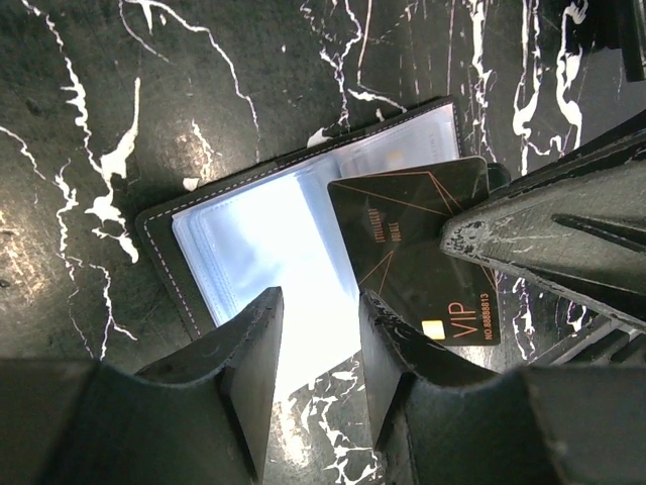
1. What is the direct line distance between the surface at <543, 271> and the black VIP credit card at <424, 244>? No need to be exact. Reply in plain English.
About 0.04 metres.
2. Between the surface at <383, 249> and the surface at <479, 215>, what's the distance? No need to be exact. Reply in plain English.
Around 0.04 metres, point to point.
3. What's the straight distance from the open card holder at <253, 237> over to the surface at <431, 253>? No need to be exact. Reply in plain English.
~0.07 metres
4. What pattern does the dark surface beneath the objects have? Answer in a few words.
White, marble-like veins
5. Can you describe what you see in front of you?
An open black holder with clear plastic sleeves and pale stitching lies on a dark surface with white veins. A black card with copper-coloured lines and lettering rests over its right side, and a dark, worn, tapered part reaches in from the right to touch the card. Two dark gripper fingers are visible at the bottom of the view.
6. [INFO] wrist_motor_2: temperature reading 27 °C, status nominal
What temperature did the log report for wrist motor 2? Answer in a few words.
27 °C
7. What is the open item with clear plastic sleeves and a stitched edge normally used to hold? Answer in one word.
Cards
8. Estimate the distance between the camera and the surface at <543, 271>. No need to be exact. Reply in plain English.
0.13 metres.
